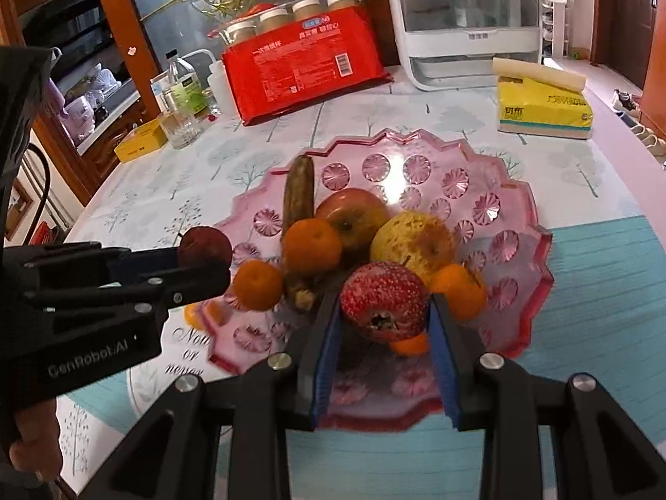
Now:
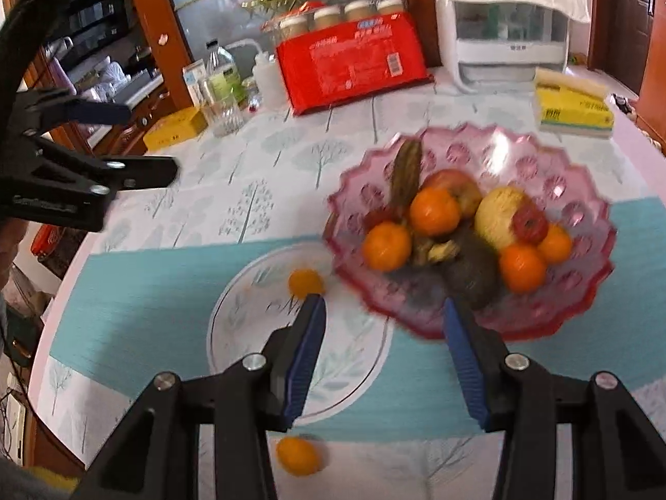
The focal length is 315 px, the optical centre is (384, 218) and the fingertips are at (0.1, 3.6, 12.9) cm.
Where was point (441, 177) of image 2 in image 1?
[341, 199]
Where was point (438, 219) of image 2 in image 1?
[306, 256]
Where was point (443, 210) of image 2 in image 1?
[313, 246]
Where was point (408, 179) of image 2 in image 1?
[295, 204]
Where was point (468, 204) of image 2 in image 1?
[361, 234]
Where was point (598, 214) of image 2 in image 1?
[536, 248]
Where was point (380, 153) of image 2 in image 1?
[282, 171]
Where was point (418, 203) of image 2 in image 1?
[288, 237]
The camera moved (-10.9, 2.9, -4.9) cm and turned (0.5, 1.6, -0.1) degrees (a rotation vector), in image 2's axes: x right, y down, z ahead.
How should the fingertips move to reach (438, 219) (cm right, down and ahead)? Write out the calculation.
Same point in image 1: (306, 256)
Lens distortion: small
Corrected for the turn = (306, 256) rotated by (-0.5, -1.6, 0.1) degrees = (296, 259)
Disparity in x = 296 - 438 = -142 px
Pixels from centre = 296 - 384 = -88 px
Depth = (focal length · move right - pixels from centre · move ahead) / disparity = (315 · (-10.9) - (-88) · (-4.9)) / (-142) = (-3433.5 - 431.2) / (-142) = -3864.7 / (-142) = 27.2 cm
Right of the camera ≈ 4.8 cm
Down from the camera ≈ 0.0 cm
From the fingertips = (right, down, depth) - fingertips = (4.8, 0.0, 27.2) - (0.1, 3.6, 12.9) = (4.7, -3.6, 14.3) cm
Would closing now pinch that exact spot? no
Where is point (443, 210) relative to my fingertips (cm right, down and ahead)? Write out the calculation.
Same point in image 1: (313, 246)
Lens distortion: small
Corrected for the turn = (313, 246) rotated by (-0.5, -1.6, 0.1) degrees = (304, 249)
Disparity in x = 304 - 443 = -139 px
Pixels from centre = 304 - 384 = -80 px
Depth = (focal length · move right - pixels from centre · move ahead) / disparity = (315 · (-10.9) - (-80) · (-4.9)) / (-139) = (-3433.5 - 392) / (-139) = -3825.5 / (-139) = 27.5 cm
Right of the camera ≈ 5.3 cm
Down from the camera ≈ -0.8 cm
From the fingertips = (right, down, depth) - fingertips = (5.3, -0.8, 27.5) - (0.1, 3.6, 12.9) = (5.2, -4.4, 14.6) cm
Would closing now pinch that exact spot? no
